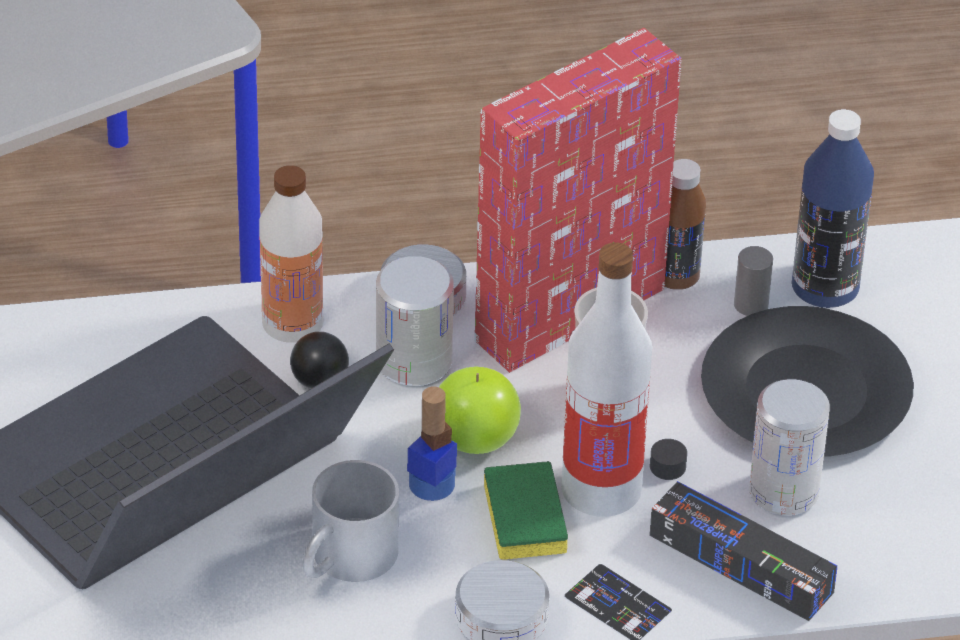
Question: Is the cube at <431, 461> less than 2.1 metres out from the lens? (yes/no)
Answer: no

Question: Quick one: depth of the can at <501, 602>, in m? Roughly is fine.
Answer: 3.4 metres

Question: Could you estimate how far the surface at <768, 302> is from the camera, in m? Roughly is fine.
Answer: 3.7 metres

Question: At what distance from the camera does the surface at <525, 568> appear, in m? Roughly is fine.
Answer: 3.4 metres

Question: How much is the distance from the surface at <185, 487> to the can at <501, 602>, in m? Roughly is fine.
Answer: 0.3 metres

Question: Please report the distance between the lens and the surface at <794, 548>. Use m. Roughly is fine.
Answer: 3.4 metres

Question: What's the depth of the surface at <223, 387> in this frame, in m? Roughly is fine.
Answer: 3.6 metres

